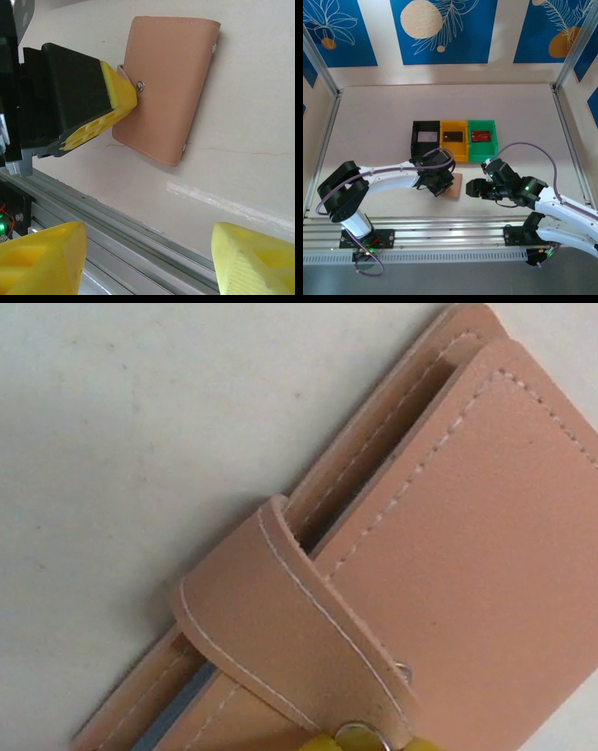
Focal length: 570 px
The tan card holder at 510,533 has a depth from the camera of 88 millimetres.
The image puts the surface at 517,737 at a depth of 111 millimetres.
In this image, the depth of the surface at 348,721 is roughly 86 millimetres.
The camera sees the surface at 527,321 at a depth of 93 millimetres.
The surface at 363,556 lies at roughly 84 millimetres from the camera.
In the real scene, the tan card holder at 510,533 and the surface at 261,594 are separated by 40 millimetres, point to point.
